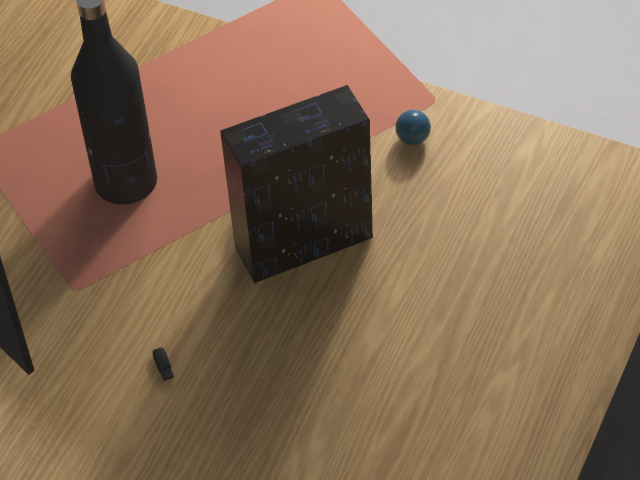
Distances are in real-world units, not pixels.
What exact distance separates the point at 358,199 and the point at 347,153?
8.5 cm

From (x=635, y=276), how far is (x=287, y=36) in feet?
1.837

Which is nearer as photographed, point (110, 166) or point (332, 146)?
point (332, 146)

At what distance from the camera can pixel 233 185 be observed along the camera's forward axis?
192.1cm

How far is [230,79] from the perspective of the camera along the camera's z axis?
220.9cm

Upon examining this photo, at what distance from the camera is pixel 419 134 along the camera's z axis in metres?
2.102

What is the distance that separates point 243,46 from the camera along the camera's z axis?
224.3 cm

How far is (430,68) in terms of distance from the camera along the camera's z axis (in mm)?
3442

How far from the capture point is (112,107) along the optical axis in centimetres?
195.8

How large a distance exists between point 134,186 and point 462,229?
1.269ft

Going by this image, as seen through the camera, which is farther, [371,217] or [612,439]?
[371,217]

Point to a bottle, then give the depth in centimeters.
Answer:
(112, 111), 196.3 centimeters

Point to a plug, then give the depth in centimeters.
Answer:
(162,363), 193.7 centimeters

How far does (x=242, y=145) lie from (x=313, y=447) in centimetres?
32.9

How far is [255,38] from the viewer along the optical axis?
7.385 ft

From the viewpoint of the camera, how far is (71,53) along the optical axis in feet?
7.376

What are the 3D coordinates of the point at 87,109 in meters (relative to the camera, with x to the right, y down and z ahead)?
(-0.259, -0.145, 1.967)

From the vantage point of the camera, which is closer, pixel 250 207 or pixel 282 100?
pixel 250 207

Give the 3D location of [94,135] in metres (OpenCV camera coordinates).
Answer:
(-0.255, -0.118, 2.000)
